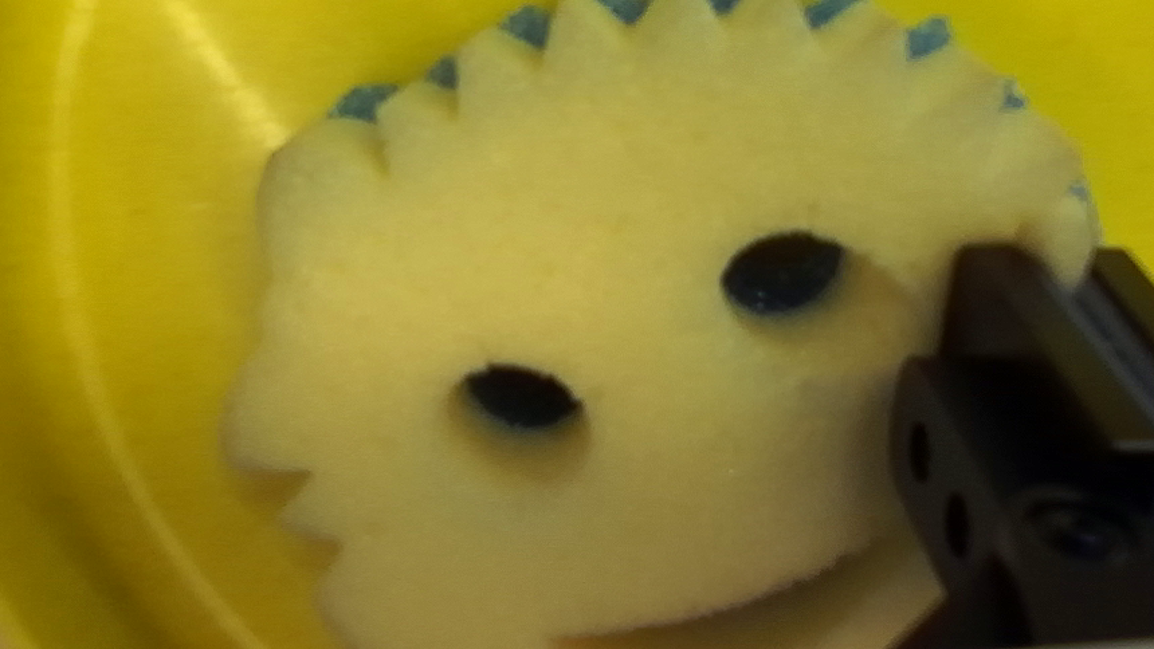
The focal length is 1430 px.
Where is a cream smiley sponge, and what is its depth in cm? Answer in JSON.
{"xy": [615, 233], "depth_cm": 15.4}
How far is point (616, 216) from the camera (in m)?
0.15
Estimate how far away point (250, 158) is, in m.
0.20
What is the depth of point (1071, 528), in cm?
11.3
